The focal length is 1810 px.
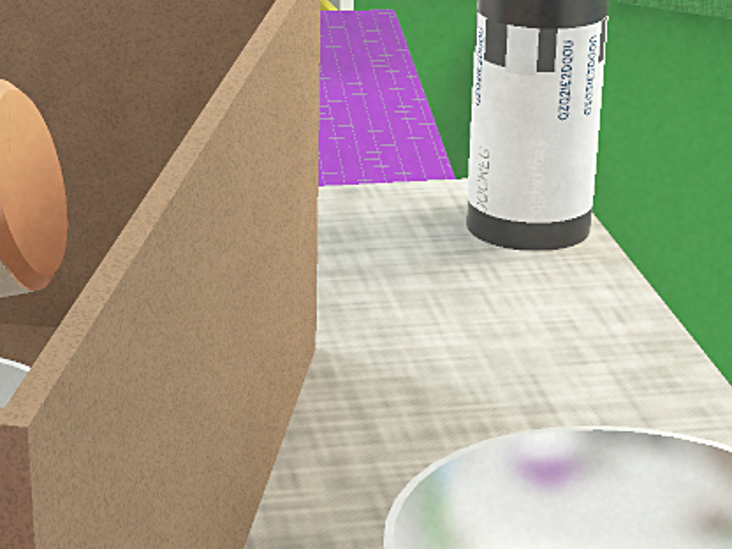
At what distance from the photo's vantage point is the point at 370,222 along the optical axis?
0.909 metres

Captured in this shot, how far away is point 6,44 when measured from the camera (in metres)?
0.734

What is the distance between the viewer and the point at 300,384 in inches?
29.16

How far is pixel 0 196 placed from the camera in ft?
1.721

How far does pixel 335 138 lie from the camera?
1021 mm

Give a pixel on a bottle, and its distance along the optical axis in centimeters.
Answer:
(539, 64), 84.2 centimeters

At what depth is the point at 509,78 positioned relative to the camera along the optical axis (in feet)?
2.785

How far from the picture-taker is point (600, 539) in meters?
0.635

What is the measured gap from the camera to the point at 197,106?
2.407 feet
